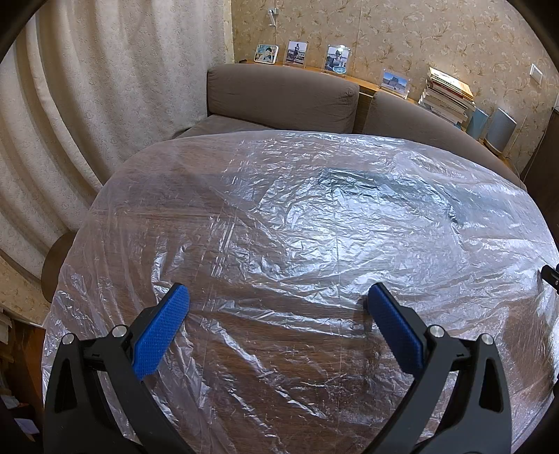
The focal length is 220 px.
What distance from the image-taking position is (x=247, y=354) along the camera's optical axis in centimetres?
8.8

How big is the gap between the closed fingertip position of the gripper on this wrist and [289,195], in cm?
6.1

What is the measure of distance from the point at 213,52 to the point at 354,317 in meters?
1.54

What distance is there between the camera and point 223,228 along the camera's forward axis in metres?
0.13

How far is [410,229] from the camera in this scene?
13.1 cm

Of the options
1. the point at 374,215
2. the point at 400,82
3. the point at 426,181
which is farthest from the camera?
the point at 400,82

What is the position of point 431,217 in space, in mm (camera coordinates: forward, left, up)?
(137, -122, 9)

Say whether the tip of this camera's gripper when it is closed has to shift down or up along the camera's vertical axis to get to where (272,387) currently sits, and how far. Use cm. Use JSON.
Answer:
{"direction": "down", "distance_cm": 3.8}

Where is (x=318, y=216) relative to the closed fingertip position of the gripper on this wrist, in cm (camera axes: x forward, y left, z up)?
(0.6, -2.7, 4.2)

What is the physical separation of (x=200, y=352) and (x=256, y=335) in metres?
0.03

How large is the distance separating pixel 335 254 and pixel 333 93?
3.144 feet

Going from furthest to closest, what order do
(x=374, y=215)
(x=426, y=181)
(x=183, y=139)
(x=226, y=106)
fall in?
(x=226, y=106) → (x=183, y=139) → (x=426, y=181) → (x=374, y=215)

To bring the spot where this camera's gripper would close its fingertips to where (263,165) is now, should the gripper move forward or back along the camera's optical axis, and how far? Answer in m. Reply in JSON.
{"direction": "forward", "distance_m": 0.036}

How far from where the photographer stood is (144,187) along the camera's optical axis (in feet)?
0.50

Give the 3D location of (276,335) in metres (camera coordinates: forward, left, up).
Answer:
(0.094, 0.000, -0.051)

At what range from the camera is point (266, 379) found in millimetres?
81

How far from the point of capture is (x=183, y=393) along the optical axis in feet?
0.24

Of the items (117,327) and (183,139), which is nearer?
(117,327)

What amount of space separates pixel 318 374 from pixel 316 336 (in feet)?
0.06

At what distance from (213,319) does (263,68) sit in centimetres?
121.5

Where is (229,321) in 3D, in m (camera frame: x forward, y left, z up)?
(0.097, 0.023, -0.046)

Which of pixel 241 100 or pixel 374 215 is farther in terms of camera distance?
pixel 241 100

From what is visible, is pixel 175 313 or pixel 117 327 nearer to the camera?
pixel 117 327

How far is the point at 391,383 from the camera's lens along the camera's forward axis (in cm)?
7.5

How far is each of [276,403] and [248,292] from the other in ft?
0.19

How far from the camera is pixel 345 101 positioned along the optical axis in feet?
2.67

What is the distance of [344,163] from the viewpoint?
0.17m
